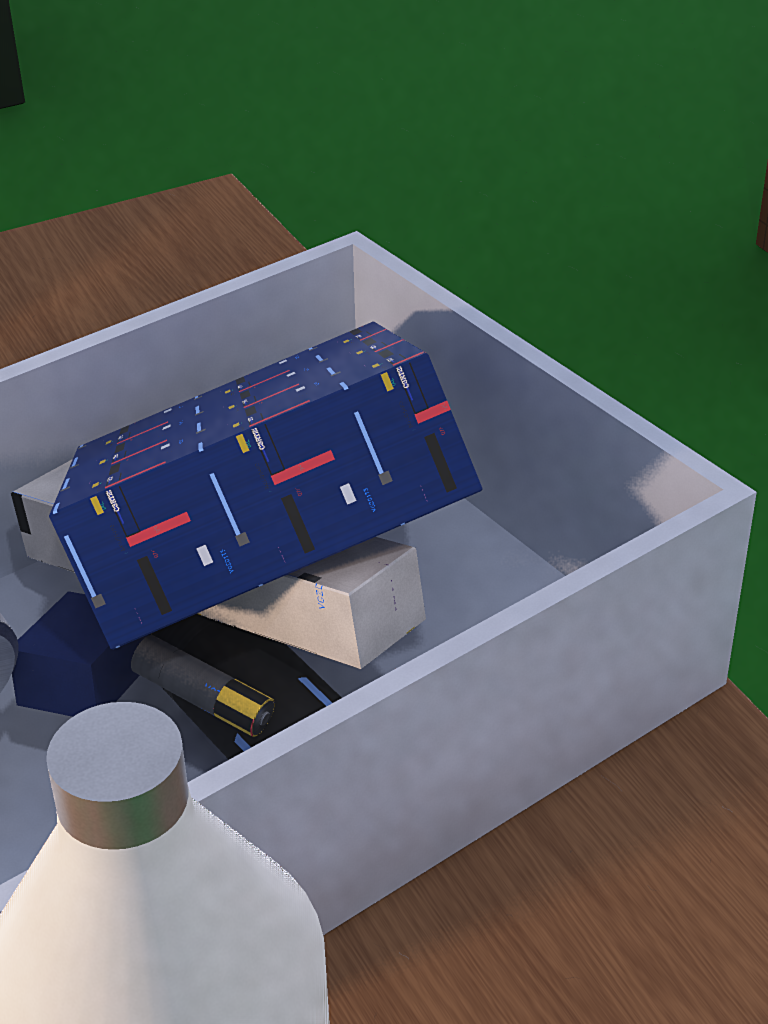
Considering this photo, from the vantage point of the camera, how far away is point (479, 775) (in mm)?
718

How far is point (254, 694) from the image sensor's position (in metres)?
0.716

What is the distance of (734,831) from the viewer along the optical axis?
747mm

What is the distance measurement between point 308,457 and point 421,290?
0.220 m

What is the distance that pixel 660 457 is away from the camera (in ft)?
2.530

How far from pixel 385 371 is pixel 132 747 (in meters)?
0.339

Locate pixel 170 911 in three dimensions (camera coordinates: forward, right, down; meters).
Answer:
(0.378, -0.049, 0.091)

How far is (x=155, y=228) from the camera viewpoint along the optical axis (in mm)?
1182

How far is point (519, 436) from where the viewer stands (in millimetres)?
860

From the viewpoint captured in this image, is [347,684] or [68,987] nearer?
[68,987]

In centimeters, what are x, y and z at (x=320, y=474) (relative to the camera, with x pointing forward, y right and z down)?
(69.0, -2.6, -1.6)

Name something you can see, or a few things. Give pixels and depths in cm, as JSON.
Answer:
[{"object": "block", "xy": [70, 661], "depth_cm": 72.9}]

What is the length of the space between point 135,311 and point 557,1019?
0.589 meters

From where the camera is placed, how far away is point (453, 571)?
881 mm

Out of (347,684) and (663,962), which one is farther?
(347,684)

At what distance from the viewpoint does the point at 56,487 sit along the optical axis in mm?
827

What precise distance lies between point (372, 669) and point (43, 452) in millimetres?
204

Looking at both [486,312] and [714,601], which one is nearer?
[714,601]
